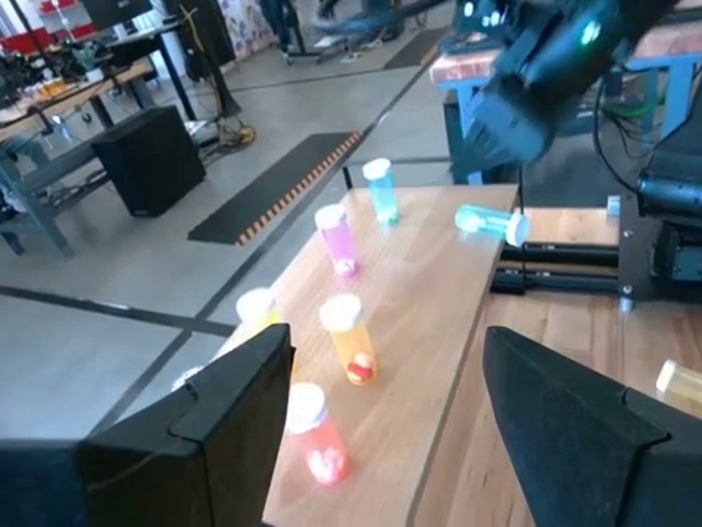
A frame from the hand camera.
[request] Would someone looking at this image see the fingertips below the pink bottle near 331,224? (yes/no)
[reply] Yes
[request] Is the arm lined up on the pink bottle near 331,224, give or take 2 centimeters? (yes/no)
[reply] No
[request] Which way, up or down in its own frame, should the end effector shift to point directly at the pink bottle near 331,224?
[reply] down
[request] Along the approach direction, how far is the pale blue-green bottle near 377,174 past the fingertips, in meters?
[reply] 0.372
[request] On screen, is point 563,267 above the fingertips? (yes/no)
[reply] Yes
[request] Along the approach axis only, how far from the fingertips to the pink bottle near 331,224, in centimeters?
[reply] 29.9
